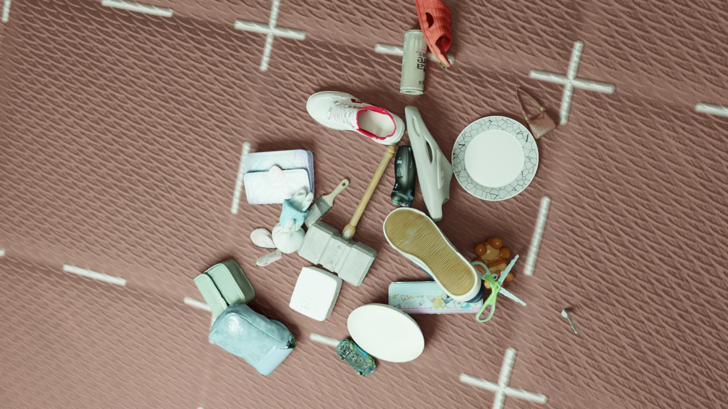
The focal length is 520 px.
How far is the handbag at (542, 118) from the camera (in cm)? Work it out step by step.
Edge pixels: (518, 87), (544, 135)
Actual size parallel to the image plane ≈ 12.1 cm
Size in the image = √((544 − 518)² + (135 − 87)²) = 55 px
Distance from the camera = focal length × actual size / size in the image = 520 × 12.1 / 55 = 114.4 cm
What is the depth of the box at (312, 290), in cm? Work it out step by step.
Edge pixels: (324, 270), (306, 316)
Actual size parallel to the image plane ≈ 11.9 cm
Size in the image = √((324 − 306)² + (316 − 270)²) = 49 px
Distance from the camera = focal length × actual size / size in the image = 520 × 11.9 / 49 = 126.3 cm
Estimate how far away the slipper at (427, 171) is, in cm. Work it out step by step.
Edge pixels: (414, 106), (439, 220)
Actual size parallel to the image plane ≈ 26.1 cm
Size in the image = √((439 − 414)² + (220 − 106)²) = 117 px
Distance from the camera = focal length × actual size / size in the image = 520 × 26.1 / 117 = 116.0 cm
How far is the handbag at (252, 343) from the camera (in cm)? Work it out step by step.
Edge pixels: (219, 314), (286, 358)
Actual size parallel to the image plane ≈ 18.8 cm
Size in the image = √((286 − 219)² + (358 − 314)²) = 80 px
Distance from the camera = focal length × actual size / size in the image = 520 × 18.8 / 80 = 122.2 cm
